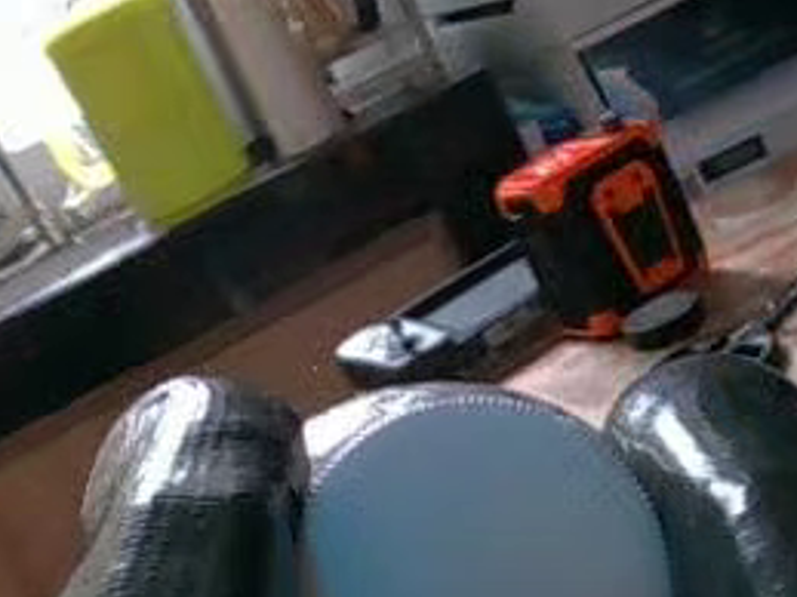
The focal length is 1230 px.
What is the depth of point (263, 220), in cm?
108.2
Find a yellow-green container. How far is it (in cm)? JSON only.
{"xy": [152, 93], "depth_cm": 112.9}
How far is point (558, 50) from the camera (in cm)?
102.6
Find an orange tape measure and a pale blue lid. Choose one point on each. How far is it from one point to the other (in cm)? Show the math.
Orange tape measure: pixel (607, 223), depth ≈ 64.1 cm
Pale blue lid: pixel (484, 586), depth ≈ 8.7 cm
Difference across the image ≈ 14.5 cm
Depth difference = 64.1 − 8.7 = 55.4 cm
Straight-line distance = √(difference across the image² + depth difference²) = √(14.5² + 55.4²) = 57.3 cm
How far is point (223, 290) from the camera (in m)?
1.092
